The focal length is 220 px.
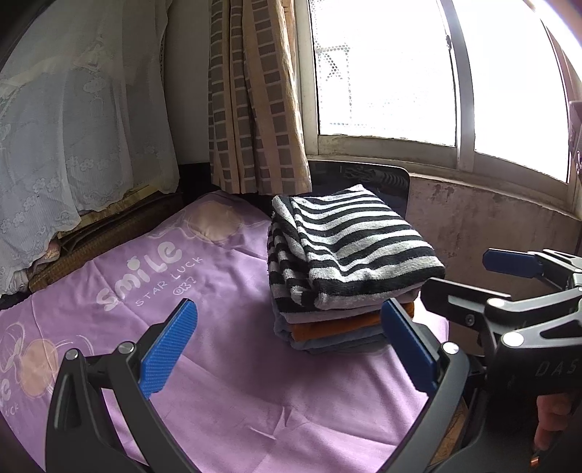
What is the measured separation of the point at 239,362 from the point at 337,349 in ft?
0.432

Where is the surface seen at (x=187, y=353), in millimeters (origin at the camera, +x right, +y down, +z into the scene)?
(-144, 163, 268)

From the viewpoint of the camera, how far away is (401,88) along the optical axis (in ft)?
1.766

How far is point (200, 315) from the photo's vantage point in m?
0.340

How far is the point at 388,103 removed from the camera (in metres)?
0.583

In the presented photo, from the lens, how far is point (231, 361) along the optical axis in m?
0.262

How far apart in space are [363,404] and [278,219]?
25.2 centimetres

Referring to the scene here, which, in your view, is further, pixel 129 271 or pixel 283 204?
pixel 129 271

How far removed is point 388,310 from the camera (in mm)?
102

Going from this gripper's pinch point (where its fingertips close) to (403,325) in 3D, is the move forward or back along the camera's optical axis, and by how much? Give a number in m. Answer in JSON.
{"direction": "back", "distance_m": 0.045}

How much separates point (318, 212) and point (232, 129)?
395 mm

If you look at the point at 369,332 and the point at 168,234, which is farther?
the point at 168,234

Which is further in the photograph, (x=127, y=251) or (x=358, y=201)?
(x=127, y=251)

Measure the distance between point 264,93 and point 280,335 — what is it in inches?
21.49

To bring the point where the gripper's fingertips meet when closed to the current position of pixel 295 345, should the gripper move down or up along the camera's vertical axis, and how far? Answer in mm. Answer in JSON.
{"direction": "down", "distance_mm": 101}

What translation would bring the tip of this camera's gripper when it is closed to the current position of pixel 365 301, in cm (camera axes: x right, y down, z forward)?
(7.4, 2.5, 7.1)

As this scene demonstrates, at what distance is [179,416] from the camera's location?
0.177 m

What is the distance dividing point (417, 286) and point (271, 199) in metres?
0.527

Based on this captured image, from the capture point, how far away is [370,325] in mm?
254

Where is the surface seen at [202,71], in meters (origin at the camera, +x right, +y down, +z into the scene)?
(-0.328, -0.640, 0.630)

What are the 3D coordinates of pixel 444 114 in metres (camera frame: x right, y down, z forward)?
(0.498, -0.400, 0.503)

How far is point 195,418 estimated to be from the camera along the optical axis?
0.179 meters

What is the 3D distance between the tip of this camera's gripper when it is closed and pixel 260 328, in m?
0.213

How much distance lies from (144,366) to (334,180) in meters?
0.667

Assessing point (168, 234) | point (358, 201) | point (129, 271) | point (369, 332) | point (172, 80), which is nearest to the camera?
point (369, 332)

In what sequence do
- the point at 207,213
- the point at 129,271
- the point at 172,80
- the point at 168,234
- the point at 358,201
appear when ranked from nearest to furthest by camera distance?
the point at 358,201, the point at 129,271, the point at 168,234, the point at 207,213, the point at 172,80

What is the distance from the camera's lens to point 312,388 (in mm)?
222
